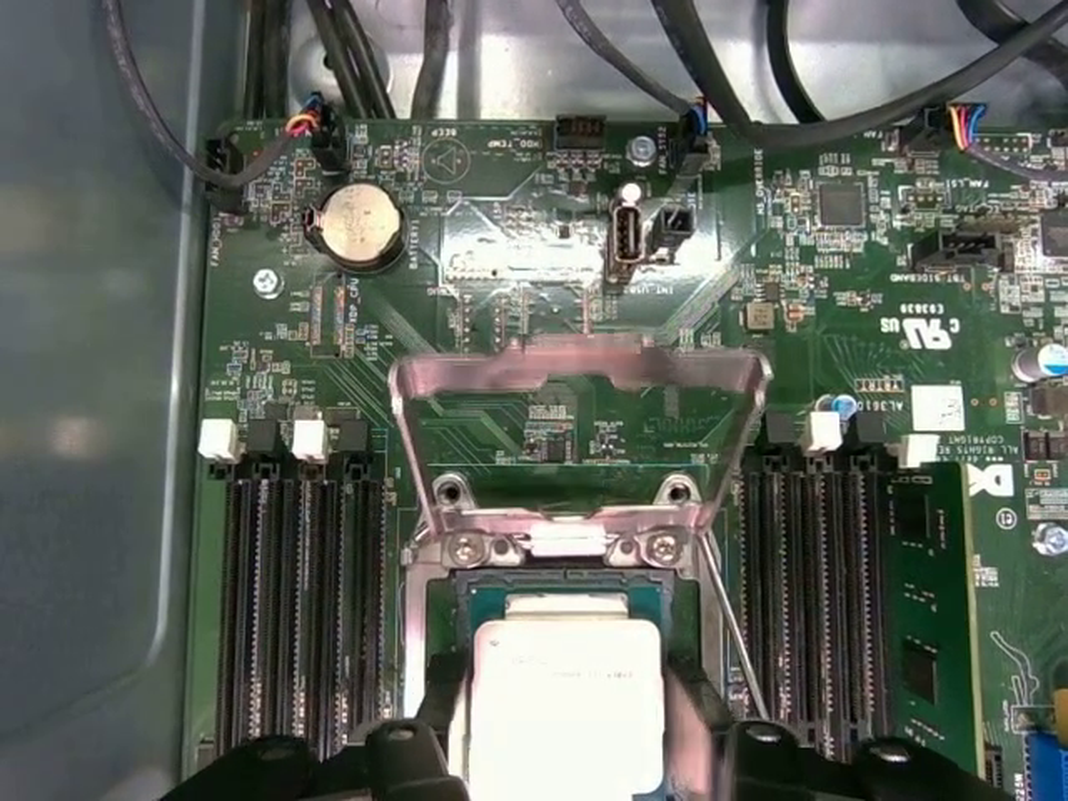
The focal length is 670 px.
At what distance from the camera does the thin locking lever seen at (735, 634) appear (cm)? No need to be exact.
I'd say 16 centimeters.
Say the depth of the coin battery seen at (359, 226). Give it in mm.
It's 162 millimeters away.
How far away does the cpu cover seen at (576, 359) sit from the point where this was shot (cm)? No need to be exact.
It's roughly 17 centimeters from the lens.
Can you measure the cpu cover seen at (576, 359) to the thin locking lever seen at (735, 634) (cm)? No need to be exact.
Somewhere around 8 centimeters.
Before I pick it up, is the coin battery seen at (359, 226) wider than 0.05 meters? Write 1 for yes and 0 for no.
0
